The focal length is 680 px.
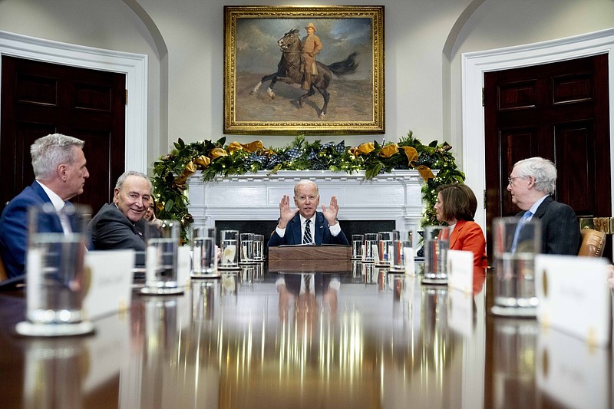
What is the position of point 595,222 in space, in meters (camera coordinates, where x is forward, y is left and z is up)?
(5.83, -2.49, -0.15)

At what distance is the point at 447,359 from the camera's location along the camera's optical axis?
0.73m

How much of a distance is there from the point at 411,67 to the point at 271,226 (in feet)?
6.99

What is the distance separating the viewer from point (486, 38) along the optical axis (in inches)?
266

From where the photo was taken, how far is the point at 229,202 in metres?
6.61

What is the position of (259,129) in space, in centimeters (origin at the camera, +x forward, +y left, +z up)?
(673, 48, 75)

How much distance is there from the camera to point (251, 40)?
6777 millimetres

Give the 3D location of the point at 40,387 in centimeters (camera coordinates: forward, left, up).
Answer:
(58, 23, -16)

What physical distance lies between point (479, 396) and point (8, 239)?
2206 millimetres

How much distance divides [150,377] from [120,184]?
3238mm

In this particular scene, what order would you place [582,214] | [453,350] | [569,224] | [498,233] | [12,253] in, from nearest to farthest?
[453,350] < [498,233] < [12,253] < [569,224] < [582,214]

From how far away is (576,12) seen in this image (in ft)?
20.5

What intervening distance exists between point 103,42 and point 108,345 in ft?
20.9

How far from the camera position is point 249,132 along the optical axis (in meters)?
6.74

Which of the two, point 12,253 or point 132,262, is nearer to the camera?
point 132,262

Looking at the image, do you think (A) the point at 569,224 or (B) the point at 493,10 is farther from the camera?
(B) the point at 493,10

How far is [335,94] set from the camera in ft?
22.2

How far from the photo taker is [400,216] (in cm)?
657

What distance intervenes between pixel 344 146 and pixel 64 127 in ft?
8.70

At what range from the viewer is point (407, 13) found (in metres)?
6.80

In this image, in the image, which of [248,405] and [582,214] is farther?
[582,214]

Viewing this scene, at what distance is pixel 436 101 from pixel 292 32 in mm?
1591

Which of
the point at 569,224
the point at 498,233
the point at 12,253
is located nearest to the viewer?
the point at 498,233
